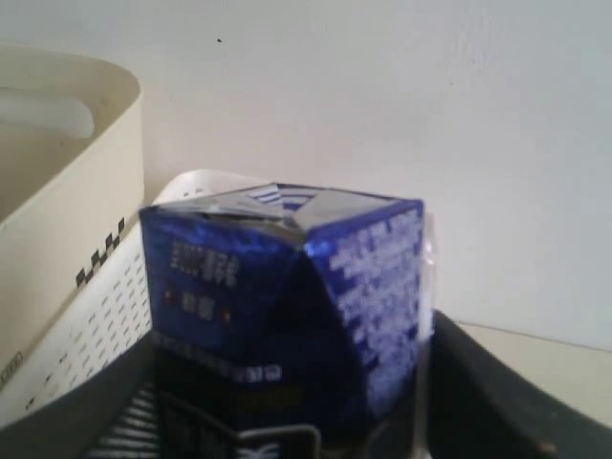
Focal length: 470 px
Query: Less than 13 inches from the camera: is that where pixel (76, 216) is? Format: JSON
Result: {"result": true}
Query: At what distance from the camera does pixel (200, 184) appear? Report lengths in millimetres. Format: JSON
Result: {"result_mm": 278}
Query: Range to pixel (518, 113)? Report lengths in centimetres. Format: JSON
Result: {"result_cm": 23.7}
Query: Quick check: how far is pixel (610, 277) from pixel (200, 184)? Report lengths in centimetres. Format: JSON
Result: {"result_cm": 25.0}
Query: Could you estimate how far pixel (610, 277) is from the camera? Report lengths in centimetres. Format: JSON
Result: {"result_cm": 28.3}
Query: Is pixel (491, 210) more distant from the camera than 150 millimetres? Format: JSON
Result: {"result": true}
